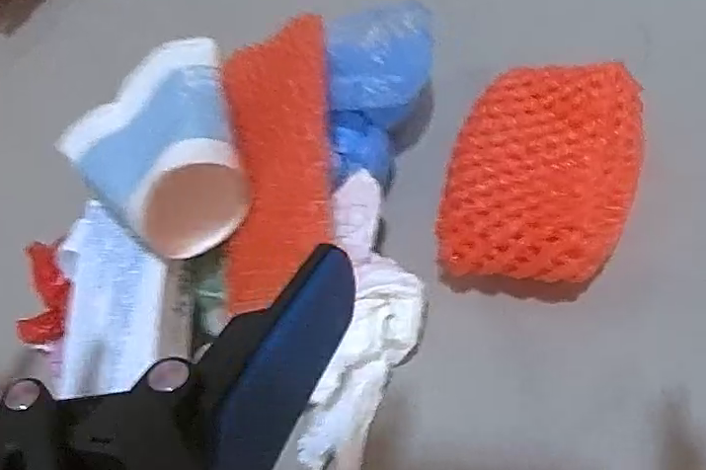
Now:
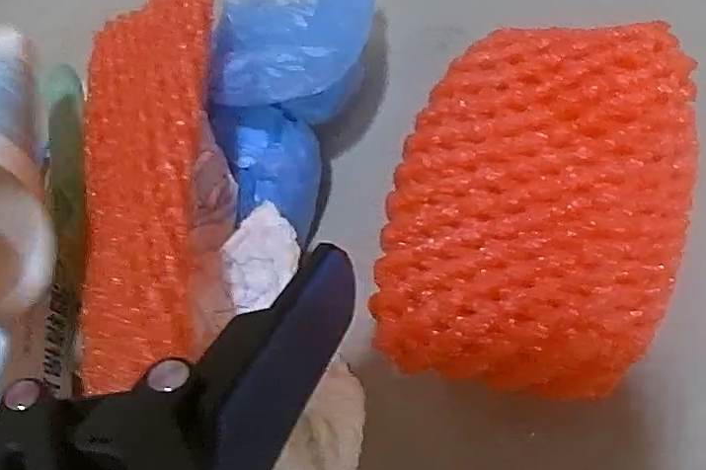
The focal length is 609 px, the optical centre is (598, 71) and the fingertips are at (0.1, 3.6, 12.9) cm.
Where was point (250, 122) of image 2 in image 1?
[345, 124]
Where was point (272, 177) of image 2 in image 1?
[360, 160]
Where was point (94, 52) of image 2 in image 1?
[227, 70]
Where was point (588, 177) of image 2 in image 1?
[574, 150]
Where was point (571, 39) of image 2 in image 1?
[562, 71]
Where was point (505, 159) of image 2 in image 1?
[523, 140]
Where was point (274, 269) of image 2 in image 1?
[366, 211]
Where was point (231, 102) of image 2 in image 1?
[337, 108]
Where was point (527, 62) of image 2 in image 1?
[535, 85]
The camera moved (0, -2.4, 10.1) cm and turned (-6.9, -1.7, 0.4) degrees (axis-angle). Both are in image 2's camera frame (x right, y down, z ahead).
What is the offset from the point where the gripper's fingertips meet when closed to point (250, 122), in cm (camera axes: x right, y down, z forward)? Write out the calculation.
In image 1: (345, 124)
Lens distortion: too large to triangulate
Depth ~ 17.2 cm
Right of the camera ~ -11.2 cm
Down from the camera ~ 1.7 cm
Offset = (right, down, depth) - fingertips = (-11.2, 1.7, 17.2) - (0.1, 3.6, 12.9) = (-11.3, -1.9, 4.3) cm
Between the fingers? no
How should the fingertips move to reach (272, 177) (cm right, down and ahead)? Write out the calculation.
In image 1: (360, 160)
Lens distortion: too large to triangulate
Depth ~ 16.5 cm
Right of the camera ~ -10.0 cm
Down from the camera ~ 3.3 cm
Offset = (right, down, depth) - fingertips = (-10.0, 3.3, 16.5) - (0.1, 3.6, 12.9) = (-10.1, -0.3, 3.6) cm
Between the fingers? no
